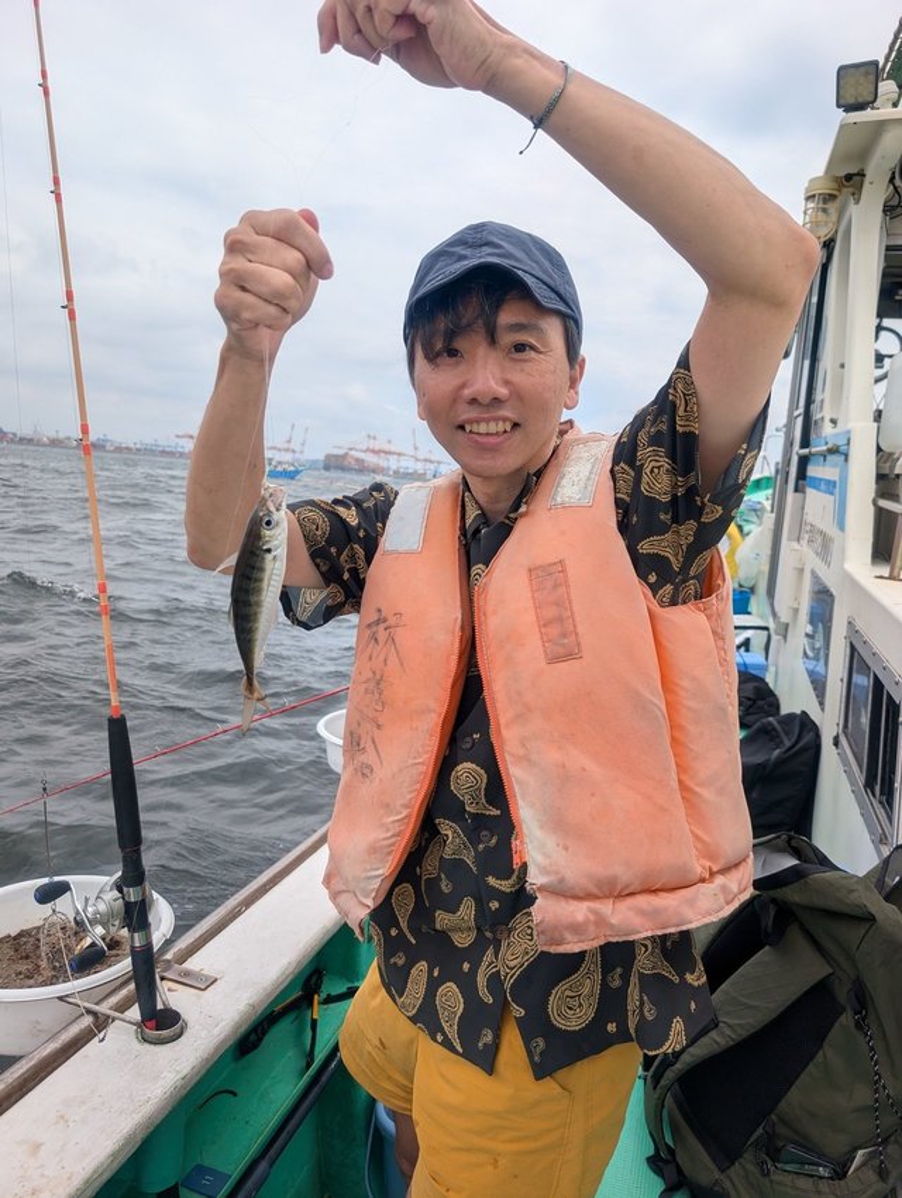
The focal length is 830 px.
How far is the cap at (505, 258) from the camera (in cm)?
86.0
